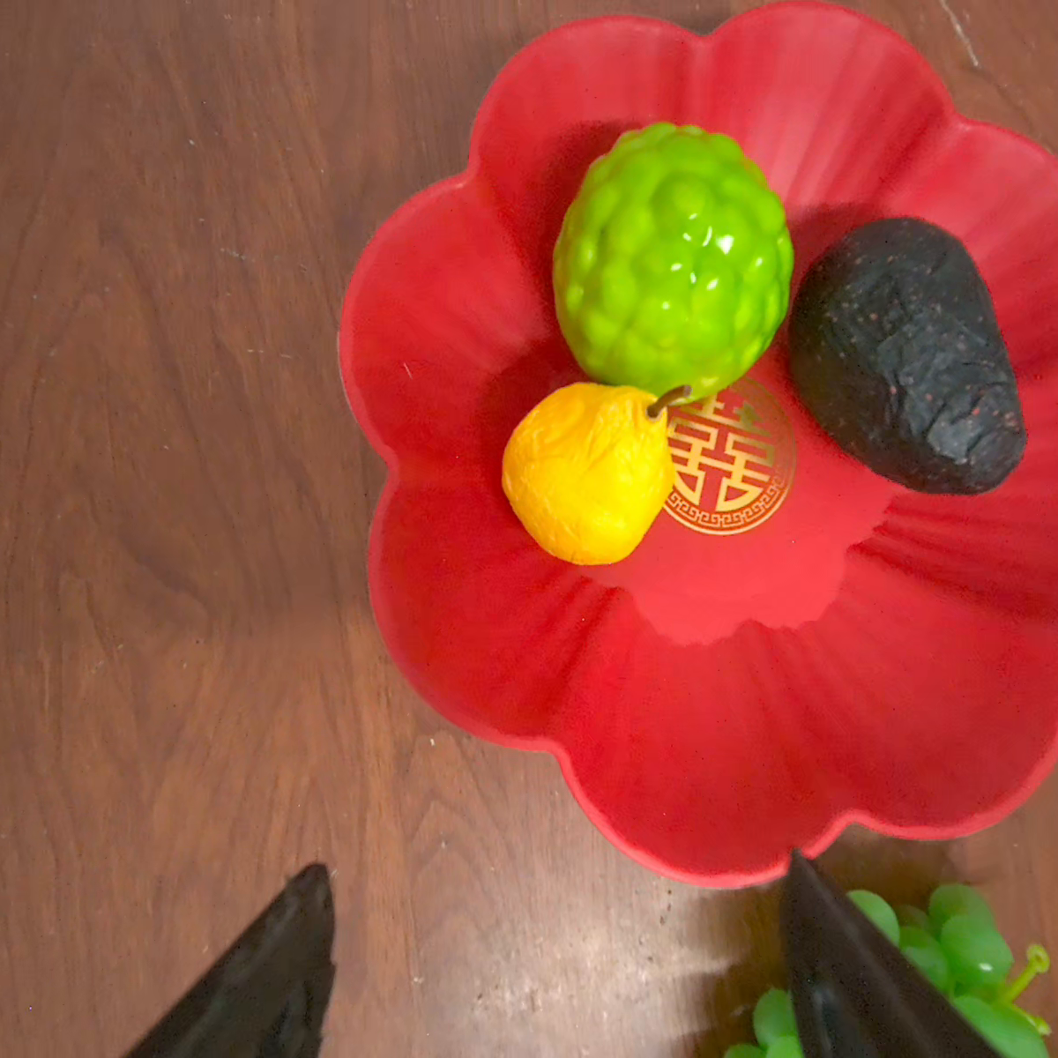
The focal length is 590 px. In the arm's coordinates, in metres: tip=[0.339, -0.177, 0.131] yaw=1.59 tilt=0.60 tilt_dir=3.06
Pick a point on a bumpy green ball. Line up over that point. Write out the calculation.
Bumpy green ball: at (673, 265)
Spot straight below the gripper: (532, 741)
Gap right in the image ≈ 0.036 m
Gap up in the image ≈ 0.130 m
Image right, in the arm's axes = (cos(yaw), sin(yaw)) = (cos(1.59), sin(1.59)) = (-0.019, 1.000)
Image up, in the arm's axes = (-sin(yaw), cos(yaw)) = (-1.000, -0.019)
Move = gap right × image right + gap up × image up = 0.036 × (-0.019, 1.000) + 0.130 × (-1.000, -0.019) = (-0.131, 0.034) m
Goal = tip + move = (0.339, -0.177) + (-0.131, 0.034) = (0.208, -0.143) m
Length of the move = √((-0.131)² + 0.034²) = 0.135 m
Already lined up (within 0.02 m)? 0.135 ≥ 0.02, so no
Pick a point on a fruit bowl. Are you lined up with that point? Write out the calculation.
Fruit bowl: at (783, 733)
Spot straight below the gripper: (532, 741)
Gap right in the image ≈ 0.081 m
Gap up in the image ≈ 0.005 m
Image right, in the arm's axes = (cos(yaw), sin(yaw)) = (cos(1.59), sin(1.59)) = (-0.019, 1.000)
Image up, in the arm's axes = (-sin(yaw), cos(yaw)) = (-1.000, -0.019)
Move = gap right × image right + gap up × image up = 0.081 × (-0.019, 1.000) + 0.005 × (-1.000, -0.019) = (-0.007, 0.081) m
Goal = tip + move = (0.339, -0.177) + (-0.007, 0.081) = (0.332, -0.096) m
Length of the move = √((-0.007)² + 0.081²) = 0.081 m
Lined up (within 0.02 m)? 0.081 ≥ 0.02, so no
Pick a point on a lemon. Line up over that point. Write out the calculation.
Lemon: at (584, 473)
Spot straight below the gripper: (532, 741)
Gap right in the image ≈ 0.013 m
Gap up in the image ≈ 0.079 m
Image right, in the arm's axes = (cos(yaw), sin(yaw)) = (cos(1.59), sin(1.59)) = (-0.019, 1.000)
Image up, in the arm's axes = (-sin(yaw), cos(yaw)) = (-1.000, -0.019)
Move = gap right × image right + gap up × image up = 0.013 × (-0.019, 1.000) + 0.079 × (-1.000, -0.019) = (-0.079, 0.011) m
Goal = tip + move = (0.339, -0.177) + (-0.079, 0.011) = (0.260, -0.166) m
Length of the move = √((-0.079)² + 0.011²) = 0.080 m
Already lined up (within 0.02 m)? 0.080 ≥ 0.02, so no
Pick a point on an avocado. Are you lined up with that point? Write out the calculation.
Avocado: at (906, 358)
Spot straight below the gripper: (532, 741)
Gap right in the image ≈ 0.110 m
Gap up in the image ≈ 0.113 m
Image right, in the arm's axes = (cos(yaw), sin(yaw)) = (cos(1.59), sin(1.59)) = (-0.019, 1.000)
Image up, in the arm's axes = (-sin(yaw), cos(yaw)) = (-1.000, -0.019)
Move = gap right × image right + gap up × image up = 0.110 × (-0.019, 1.000) + 0.113 × (-1.000, -0.019) = (-0.115, 0.108) m
Goal = tip + move = (0.339, -0.177) + (-0.115, 0.108) = (0.224, -0.069) m
Length of the move = √((-0.115)² + 0.108²) = 0.158 m
Lined up (within 0.02 m)? 0.158 ≥ 0.02, so no
